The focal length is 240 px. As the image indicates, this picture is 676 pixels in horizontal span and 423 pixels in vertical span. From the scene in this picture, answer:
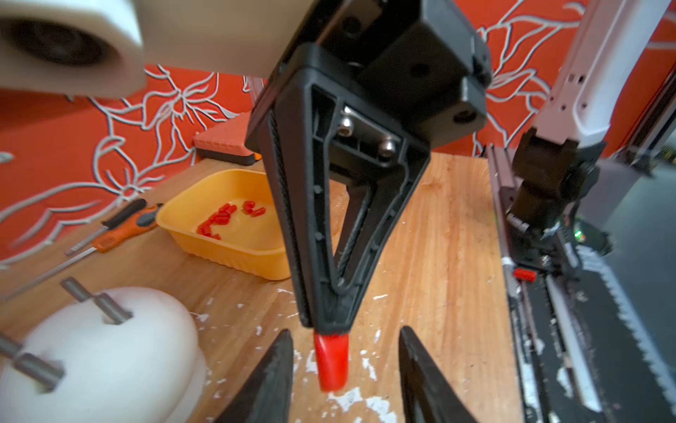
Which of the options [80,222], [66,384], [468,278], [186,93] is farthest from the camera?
[186,93]

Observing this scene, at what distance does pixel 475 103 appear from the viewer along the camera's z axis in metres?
0.08

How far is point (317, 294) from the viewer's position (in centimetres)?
8.1

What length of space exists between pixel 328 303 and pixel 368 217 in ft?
0.12

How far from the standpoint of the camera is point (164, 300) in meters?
0.20

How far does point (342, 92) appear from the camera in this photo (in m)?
0.08

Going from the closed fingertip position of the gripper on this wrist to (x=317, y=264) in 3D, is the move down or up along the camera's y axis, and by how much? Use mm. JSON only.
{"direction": "up", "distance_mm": 31}

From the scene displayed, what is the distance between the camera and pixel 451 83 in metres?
0.08

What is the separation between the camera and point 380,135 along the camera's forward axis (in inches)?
3.59

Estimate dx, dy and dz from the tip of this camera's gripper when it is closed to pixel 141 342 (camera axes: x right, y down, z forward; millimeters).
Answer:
(-143, 41, 73)

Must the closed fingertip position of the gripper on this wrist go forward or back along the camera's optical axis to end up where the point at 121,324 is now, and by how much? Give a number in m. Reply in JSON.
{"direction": "forward", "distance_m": 0.075}

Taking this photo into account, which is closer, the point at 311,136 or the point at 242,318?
the point at 311,136

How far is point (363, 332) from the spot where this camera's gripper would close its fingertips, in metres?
0.20

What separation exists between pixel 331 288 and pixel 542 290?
350 millimetres

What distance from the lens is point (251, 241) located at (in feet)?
1.27

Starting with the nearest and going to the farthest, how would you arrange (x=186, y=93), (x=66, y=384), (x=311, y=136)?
(x=311, y=136) < (x=66, y=384) < (x=186, y=93)

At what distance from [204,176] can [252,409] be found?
2.017 feet

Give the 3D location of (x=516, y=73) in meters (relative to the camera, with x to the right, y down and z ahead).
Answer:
(0.406, -0.287, 0.551)

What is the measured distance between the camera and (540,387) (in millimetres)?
225

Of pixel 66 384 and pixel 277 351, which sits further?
pixel 66 384

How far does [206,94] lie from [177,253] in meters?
0.48

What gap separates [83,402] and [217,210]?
0.33 metres

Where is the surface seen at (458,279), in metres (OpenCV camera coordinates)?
(0.157, 0.094, 0.320)

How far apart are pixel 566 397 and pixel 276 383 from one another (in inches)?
11.42

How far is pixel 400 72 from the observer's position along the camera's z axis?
0.08 metres

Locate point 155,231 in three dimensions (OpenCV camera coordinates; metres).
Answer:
(-0.333, 0.045, 0.422)

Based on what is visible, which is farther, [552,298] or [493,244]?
[493,244]
